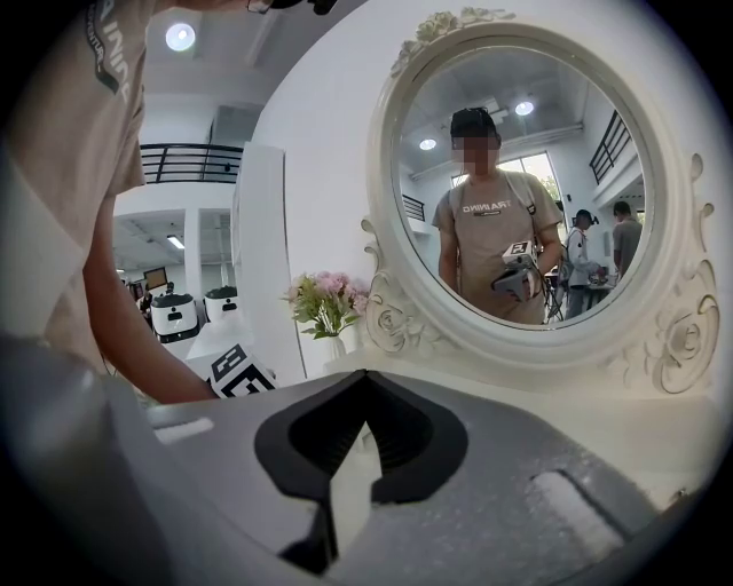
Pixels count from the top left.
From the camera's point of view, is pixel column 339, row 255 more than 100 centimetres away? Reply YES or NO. NO
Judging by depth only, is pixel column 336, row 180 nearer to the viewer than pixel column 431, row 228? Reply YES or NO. NO
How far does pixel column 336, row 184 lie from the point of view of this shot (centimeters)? 46.6
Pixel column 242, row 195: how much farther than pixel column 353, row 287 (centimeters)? 28.4
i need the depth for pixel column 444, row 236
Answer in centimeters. 28.1
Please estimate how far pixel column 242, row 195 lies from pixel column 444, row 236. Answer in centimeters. 96.8
